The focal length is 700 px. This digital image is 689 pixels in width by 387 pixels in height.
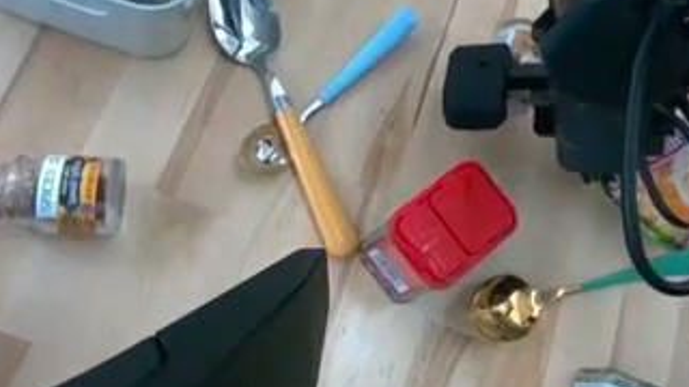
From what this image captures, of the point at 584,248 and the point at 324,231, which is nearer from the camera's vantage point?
the point at 324,231

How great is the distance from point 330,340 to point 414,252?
9.3cm

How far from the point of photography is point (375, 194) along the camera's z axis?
1.455 feet

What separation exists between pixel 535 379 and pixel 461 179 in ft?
0.501

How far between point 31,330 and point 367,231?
186 millimetres

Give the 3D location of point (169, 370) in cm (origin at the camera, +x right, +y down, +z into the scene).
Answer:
(-1.7, 1.7, 7.2)

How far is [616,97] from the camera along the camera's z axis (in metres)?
0.298

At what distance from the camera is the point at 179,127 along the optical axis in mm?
430

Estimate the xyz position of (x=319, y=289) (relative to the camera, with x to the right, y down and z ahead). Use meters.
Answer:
(-0.003, 0.014, 0.104)

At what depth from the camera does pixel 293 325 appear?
92mm

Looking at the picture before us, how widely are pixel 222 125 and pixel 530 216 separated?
207mm

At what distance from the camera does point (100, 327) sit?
1.303ft

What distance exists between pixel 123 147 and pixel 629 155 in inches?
11.10

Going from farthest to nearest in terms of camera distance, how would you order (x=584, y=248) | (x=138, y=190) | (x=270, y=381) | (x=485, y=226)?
(x=584, y=248)
(x=138, y=190)
(x=485, y=226)
(x=270, y=381)

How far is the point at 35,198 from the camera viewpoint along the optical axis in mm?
370

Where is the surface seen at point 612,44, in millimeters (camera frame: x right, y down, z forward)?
(112, -63, 277)

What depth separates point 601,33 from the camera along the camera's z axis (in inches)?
10.80

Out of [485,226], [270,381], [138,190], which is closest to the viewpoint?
[270,381]

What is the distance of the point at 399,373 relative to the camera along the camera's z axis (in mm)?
420

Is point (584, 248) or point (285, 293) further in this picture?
point (584, 248)

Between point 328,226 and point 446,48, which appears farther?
point 446,48

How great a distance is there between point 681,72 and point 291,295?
0.251 m

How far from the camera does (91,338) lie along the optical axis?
39.6cm
